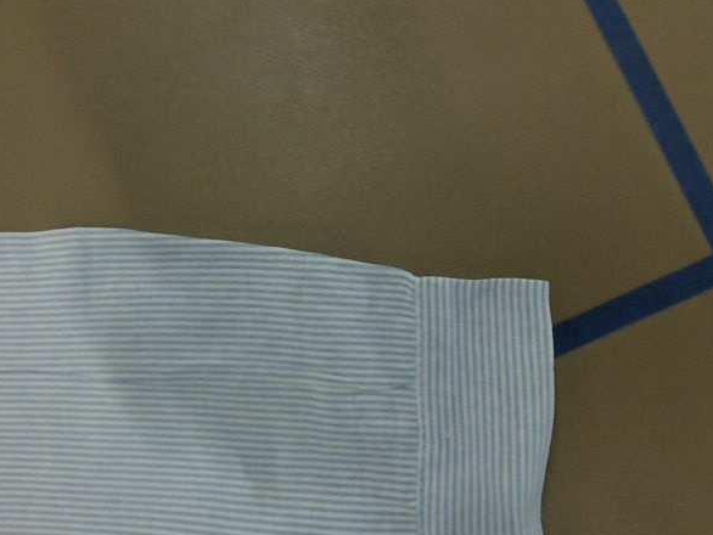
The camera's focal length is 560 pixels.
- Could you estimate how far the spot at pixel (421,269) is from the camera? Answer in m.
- Roughly 0.194 m
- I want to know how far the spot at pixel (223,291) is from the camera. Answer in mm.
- Roughly 194 mm
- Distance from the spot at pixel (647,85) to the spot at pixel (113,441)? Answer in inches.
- Roughly 8.7 in
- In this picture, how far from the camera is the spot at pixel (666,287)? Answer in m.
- Roughly 0.185 m
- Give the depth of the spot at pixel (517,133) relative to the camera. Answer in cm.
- Roughly 19.3 cm
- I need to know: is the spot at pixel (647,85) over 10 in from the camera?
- No
